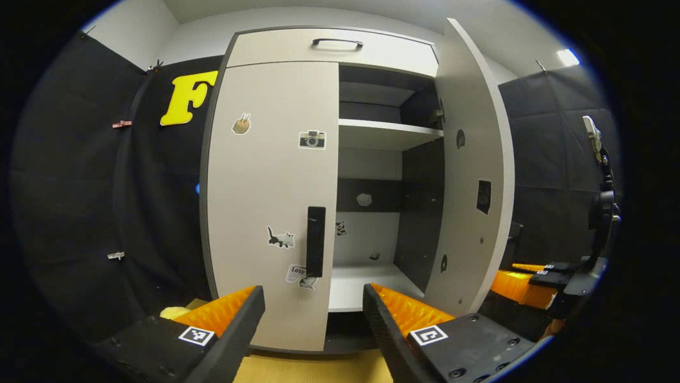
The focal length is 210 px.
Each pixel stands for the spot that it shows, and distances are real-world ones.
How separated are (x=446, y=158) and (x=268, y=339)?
67.1 cm

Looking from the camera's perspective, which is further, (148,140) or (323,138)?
(148,140)

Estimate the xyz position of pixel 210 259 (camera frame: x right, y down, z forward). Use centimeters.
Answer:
(-27.5, 16.9, 35.7)

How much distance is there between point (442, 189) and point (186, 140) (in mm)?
951

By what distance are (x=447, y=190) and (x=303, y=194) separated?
30.3 cm

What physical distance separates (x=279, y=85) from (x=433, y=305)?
0.649m

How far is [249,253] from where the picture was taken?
371 millimetres

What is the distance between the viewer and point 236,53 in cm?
34.7

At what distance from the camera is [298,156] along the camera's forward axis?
37.3 centimetres

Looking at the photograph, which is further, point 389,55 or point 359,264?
point 359,264

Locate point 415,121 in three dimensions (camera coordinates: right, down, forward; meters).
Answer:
(0.239, -0.241, 0.577)

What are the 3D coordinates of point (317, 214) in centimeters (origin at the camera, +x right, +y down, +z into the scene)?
(-3.8, 4.4, 34.6)

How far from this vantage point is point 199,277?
72.0cm

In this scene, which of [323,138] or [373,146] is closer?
[323,138]

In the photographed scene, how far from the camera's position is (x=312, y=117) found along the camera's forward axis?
0.374m

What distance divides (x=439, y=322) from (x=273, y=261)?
36.0 centimetres

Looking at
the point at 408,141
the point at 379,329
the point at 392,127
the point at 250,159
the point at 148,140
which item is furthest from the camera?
the point at 148,140

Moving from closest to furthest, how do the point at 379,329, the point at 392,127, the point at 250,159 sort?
the point at 379,329, the point at 250,159, the point at 392,127

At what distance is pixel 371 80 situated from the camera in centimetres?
46.8

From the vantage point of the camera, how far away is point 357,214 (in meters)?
0.717

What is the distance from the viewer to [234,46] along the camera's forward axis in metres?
0.346

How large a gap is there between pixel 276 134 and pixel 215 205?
0.203m

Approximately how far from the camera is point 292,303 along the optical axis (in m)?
0.389
